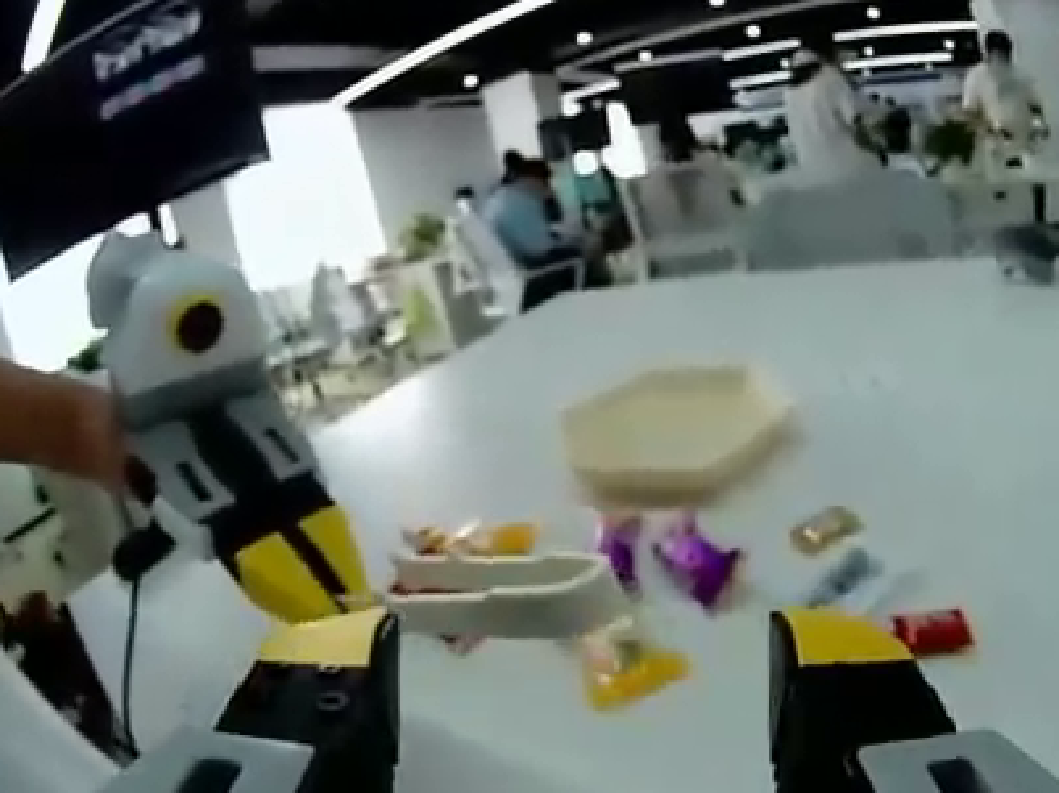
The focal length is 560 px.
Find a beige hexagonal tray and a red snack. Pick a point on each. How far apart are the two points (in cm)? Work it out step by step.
Beige hexagonal tray: at (667, 436), depth ≈ 51.0 cm
Red snack: at (925, 633), depth ≈ 21.4 cm
Gap across the image ≈ 11.3 cm
Depth gap = 51.0 − 21.4 = 29.6 cm
Distance = √(gap across the image² + depth gap²) = √(11.3² + 29.6²) = 31.7 cm
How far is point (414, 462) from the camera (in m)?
0.590
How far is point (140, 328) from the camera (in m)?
0.169
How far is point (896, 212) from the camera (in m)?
1.099
